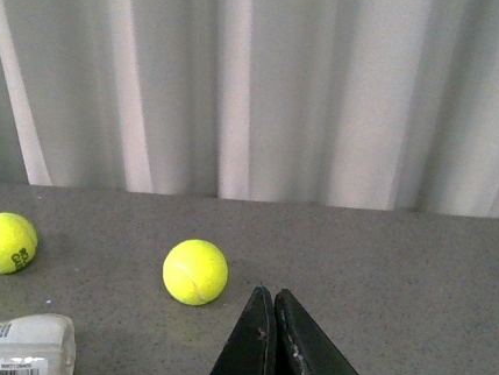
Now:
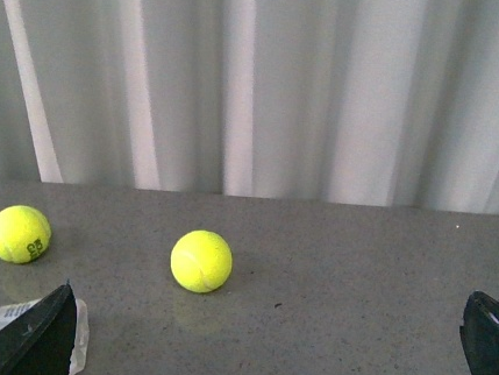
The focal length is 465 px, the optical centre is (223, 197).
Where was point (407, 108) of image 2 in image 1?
[410, 109]
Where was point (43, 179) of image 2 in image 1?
[31, 182]
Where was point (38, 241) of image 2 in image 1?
[24, 251]
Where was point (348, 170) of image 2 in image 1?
[348, 173]
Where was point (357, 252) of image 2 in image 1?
[358, 259]
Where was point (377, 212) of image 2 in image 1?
[378, 216]
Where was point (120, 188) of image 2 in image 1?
[111, 191]
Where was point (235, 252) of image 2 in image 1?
[231, 260]
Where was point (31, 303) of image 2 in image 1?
[13, 323]
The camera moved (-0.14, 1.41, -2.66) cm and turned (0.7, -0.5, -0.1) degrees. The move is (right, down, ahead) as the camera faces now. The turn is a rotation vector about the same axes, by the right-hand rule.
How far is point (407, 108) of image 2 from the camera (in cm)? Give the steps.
In image 1: (410, 109)
Lens distortion: small
With the camera's turn undone = (410, 109) rotated by (-0.7, 0.5, 0.1) degrees = (414, 115)
Disparity in x = 414 - 407 = 7 px, too small to triangulate
Estimated depth ≈ 60.5 cm
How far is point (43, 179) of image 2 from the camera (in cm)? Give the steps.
In image 1: (31, 182)
Lens distortion: small
With the camera's turn undone = (31, 182) rotated by (-0.7, 0.5, 0.1) degrees = (36, 187)
Disparity in y = 187 - 179 = 8 px, too small to triangulate
Estimated depth ≈ 74.9 cm
